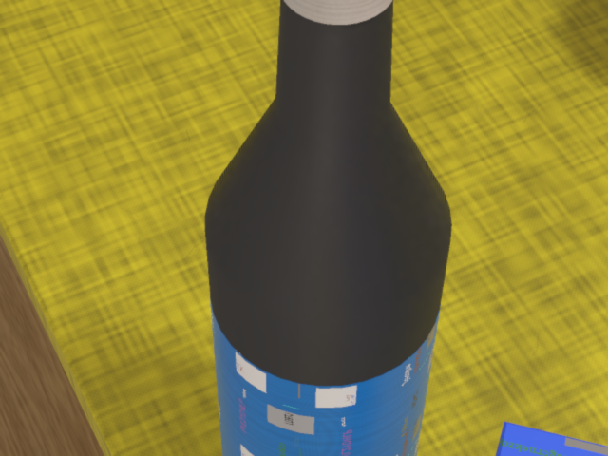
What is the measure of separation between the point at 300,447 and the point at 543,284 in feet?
0.693

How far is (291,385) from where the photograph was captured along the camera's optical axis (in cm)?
43.3

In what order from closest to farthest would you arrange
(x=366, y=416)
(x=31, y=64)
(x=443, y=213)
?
(x=443, y=213)
(x=366, y=416)
(x=31, y=64)

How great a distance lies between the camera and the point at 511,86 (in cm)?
71.1

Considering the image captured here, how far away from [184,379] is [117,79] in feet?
0.603

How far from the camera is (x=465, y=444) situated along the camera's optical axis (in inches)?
23.09

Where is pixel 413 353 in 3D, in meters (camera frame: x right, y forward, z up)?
(0.035, 0.437, -0.040)

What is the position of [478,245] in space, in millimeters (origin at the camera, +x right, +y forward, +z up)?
(82, 650, -8)

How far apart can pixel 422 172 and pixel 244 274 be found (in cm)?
6.0

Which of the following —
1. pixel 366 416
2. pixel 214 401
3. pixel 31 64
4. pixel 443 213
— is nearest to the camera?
pixel 443 213

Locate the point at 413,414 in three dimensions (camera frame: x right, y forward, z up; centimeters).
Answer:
(3.8, 47.8, -6.5)

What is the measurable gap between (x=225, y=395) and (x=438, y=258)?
0.341ft

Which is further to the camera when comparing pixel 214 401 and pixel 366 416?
pixel 214 401

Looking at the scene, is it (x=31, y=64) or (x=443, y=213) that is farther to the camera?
(x=31, y=64)

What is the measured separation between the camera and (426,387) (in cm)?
48.0

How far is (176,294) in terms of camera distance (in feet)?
2.071

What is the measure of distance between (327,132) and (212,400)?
0.255 meters

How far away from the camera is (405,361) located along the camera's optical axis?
0.436m

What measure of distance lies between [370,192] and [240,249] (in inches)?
1.76

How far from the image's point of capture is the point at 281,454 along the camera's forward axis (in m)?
0.472

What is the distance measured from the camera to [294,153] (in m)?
0.378

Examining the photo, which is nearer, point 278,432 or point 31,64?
point 278,432

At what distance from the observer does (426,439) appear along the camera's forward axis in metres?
0.588
